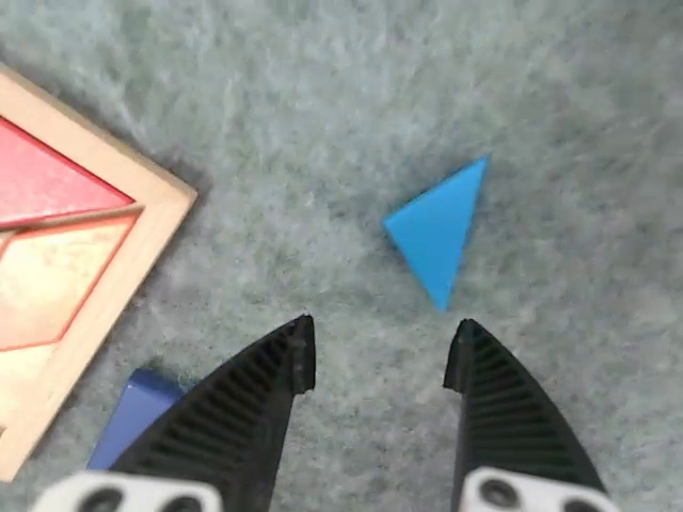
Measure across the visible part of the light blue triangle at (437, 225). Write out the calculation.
Real span ≈ 2.3 cm
Edge pixels: (393, 213), (466, 234)
Span in the image = sqrt((466 - 393)^2 + (234 - 213)^2) = 76 px
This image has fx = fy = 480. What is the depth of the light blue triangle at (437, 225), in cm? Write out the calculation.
Depth = focal length * real span / span in the image = 480 * 2.3 / 76 = 14.5 cm
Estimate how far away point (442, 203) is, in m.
0.14
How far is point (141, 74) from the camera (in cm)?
13.1
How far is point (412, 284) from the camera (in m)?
0.16
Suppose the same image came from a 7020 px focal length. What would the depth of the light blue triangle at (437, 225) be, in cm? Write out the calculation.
Depth = focal length * real span / span in the image = 7020 * 2.3 / 76 = 212.4 cm
